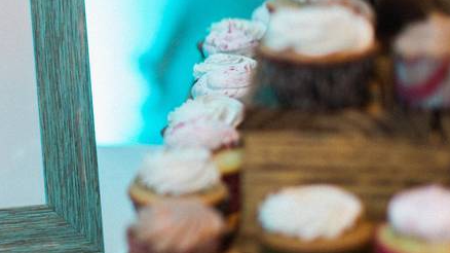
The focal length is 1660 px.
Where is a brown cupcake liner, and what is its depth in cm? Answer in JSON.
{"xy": [314, 83], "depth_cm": 105.6}
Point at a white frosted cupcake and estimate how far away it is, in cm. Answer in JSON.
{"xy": [317, 58], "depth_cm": 105.4}
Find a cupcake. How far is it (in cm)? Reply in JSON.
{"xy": [433, 247], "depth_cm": 99.5}
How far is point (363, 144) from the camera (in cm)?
104.4
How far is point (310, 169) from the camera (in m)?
1.063
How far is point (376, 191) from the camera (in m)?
1.054
